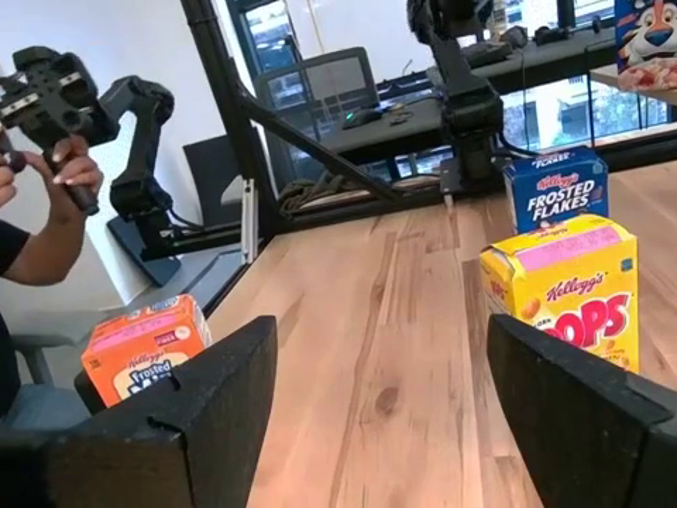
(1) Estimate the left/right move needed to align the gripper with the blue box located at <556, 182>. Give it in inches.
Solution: Right by 6.4 in.
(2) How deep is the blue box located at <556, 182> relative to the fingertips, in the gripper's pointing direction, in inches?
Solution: About 10.9 in.
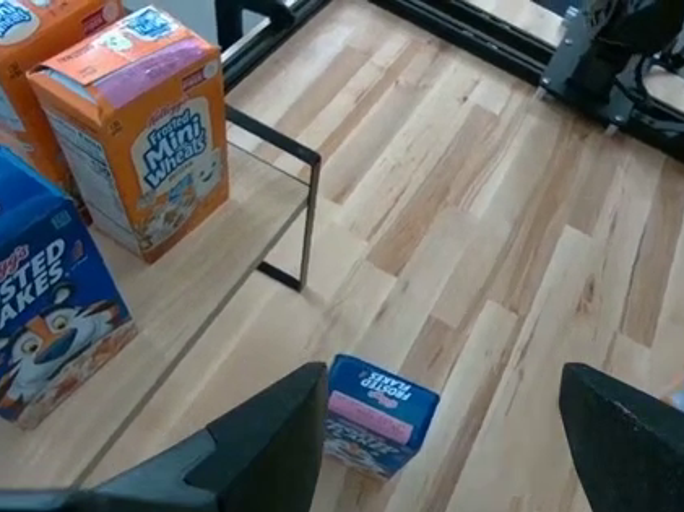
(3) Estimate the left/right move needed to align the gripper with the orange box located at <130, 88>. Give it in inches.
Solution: Left by 5.0 in.
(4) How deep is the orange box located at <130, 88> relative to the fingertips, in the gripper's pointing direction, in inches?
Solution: About 5.6 in.
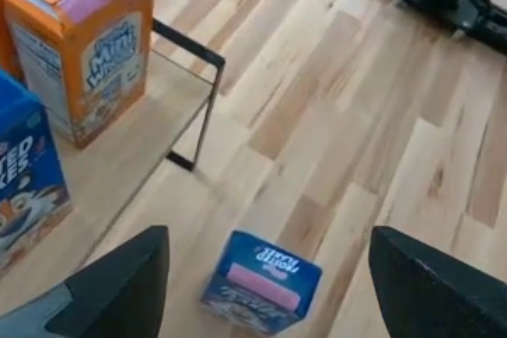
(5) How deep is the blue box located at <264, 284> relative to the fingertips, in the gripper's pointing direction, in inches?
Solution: About 7.1 in.
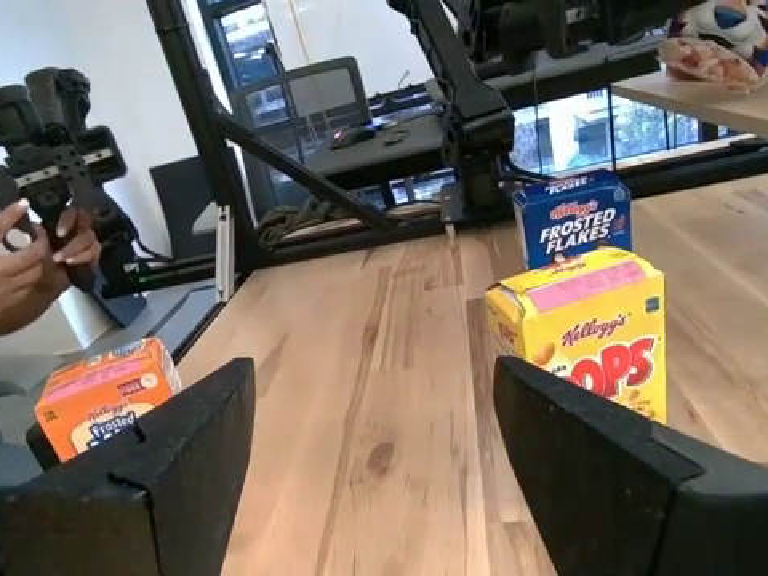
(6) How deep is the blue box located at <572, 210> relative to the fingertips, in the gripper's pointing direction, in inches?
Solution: About 10.8 in.
